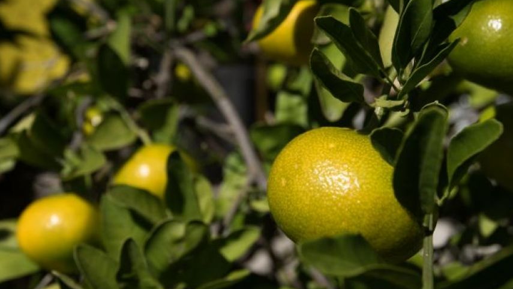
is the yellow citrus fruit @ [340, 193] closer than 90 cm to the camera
yep
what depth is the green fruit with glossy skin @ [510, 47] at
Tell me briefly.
From the lens, the green fruit with glossy skin @ [510, 47] is about 40.7 cm away.
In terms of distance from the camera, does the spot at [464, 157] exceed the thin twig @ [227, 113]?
nope
